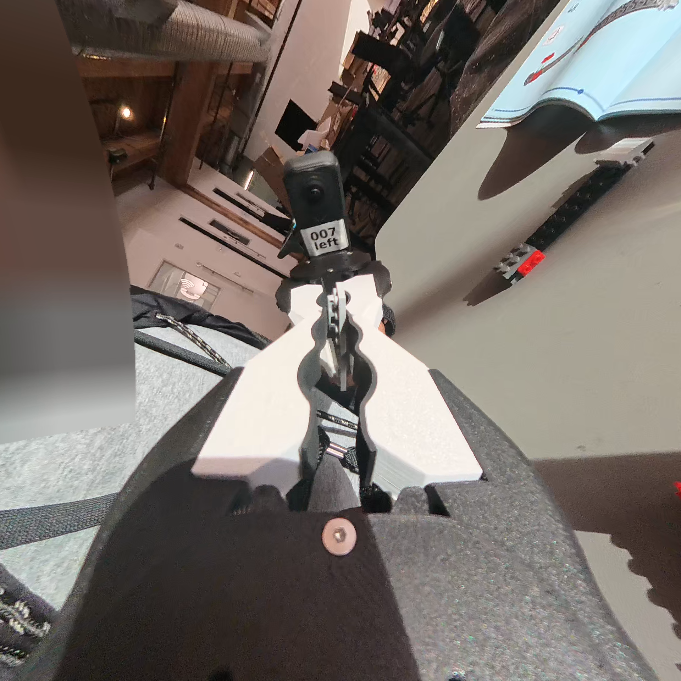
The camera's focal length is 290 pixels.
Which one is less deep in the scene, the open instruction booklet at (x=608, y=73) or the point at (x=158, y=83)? Comparing the open instruction booklet at (x=608, y=73) with the point at (x=158, y=83), the nearer to the camera is the open instruction booklet at (x=608, y=73).
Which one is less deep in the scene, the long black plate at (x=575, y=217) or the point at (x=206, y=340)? Comparing the long black plate at (x=575, y=217) with the point at (x=206, y=340), the nearer to the camera is the long black plate at (x=575, y=217).
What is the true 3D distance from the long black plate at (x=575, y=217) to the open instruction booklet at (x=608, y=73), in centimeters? The long black plate at (x=575, y=217) and the open instruction booklet at (x=608, y=73) are 10.1 cm apart.
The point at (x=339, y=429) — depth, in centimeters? The z-distance from the camera to the point at (x=339, y=429) is 24.6 cm.
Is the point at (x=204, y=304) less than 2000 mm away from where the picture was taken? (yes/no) No.
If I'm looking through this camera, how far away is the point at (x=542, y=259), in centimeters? Looking through the camera, the point at (x=542, y=259) is about 18.7 cm away.
